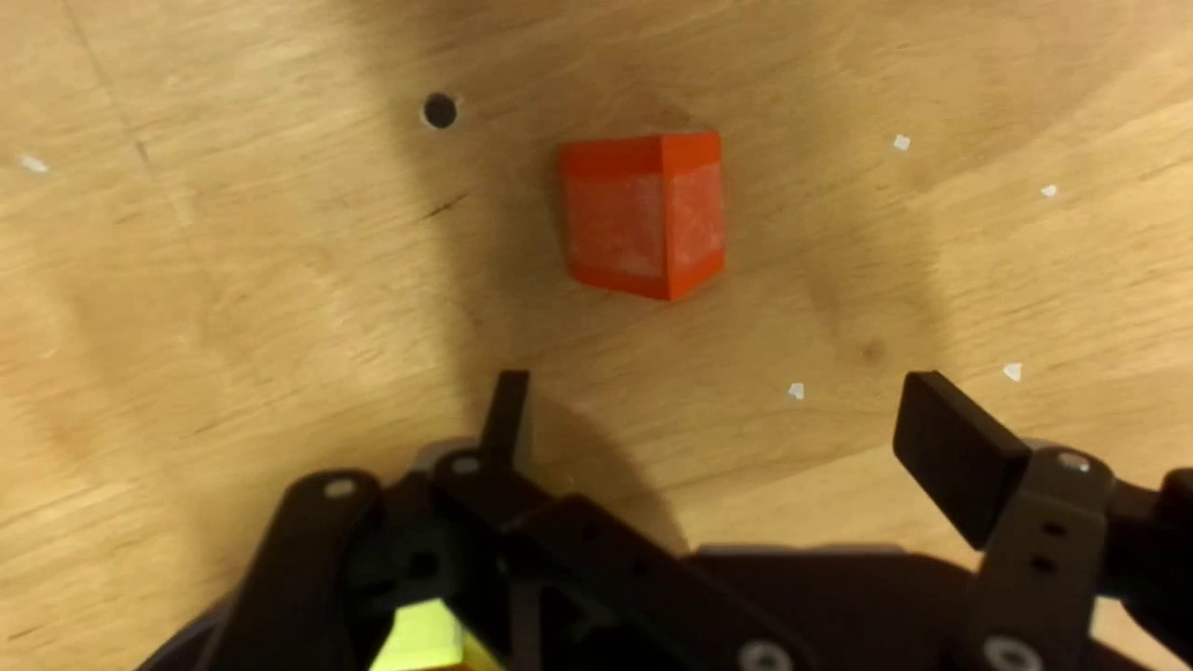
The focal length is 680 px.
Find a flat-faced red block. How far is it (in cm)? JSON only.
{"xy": [644, 197], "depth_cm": 16.7}
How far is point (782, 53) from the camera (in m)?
0.193
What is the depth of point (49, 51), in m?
0.178
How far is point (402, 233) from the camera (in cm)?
19.8
